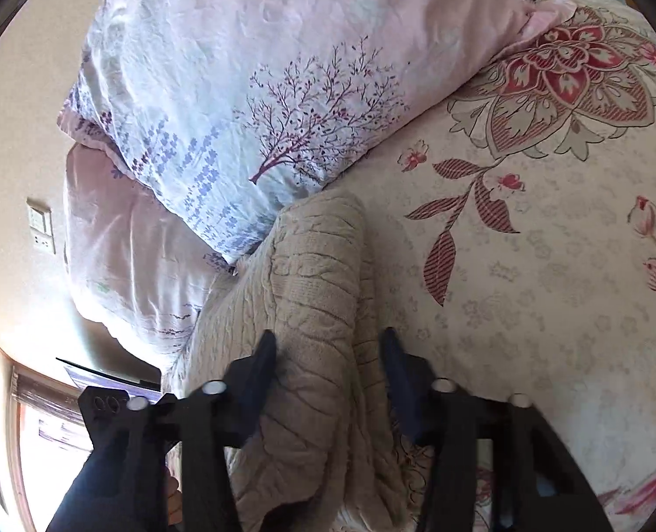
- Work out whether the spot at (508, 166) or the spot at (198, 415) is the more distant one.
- The spot at (508, 166)
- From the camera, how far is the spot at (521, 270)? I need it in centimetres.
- Roughly 9.2 centimeters
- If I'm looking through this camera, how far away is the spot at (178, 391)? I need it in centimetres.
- Roughly 47.6 centimeters
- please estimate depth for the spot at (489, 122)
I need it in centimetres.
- Roughly 12.2 centimeters
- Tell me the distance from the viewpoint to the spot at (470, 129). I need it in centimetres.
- Roughly 13.3 centimeters
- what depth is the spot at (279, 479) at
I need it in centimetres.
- Roughly 7.5 centimeters
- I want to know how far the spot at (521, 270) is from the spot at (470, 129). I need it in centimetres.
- Roughly 9.5 centimeters
